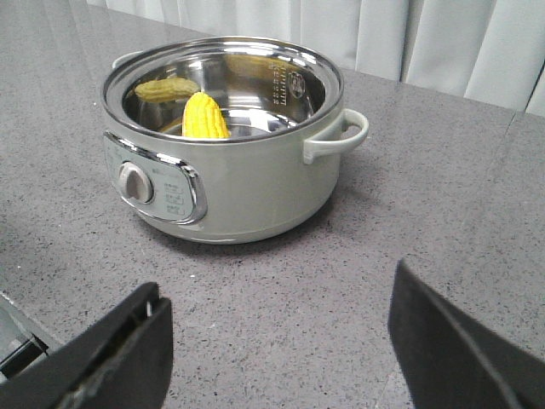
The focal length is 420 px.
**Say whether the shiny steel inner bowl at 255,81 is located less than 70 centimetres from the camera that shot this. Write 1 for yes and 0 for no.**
1

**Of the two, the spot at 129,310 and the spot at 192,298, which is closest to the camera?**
The spot at 129,310.

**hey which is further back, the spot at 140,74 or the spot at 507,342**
The spot at 140,74.

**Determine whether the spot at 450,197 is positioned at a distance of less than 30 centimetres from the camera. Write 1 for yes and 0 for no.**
0

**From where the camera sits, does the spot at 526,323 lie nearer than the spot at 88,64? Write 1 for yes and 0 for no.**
1

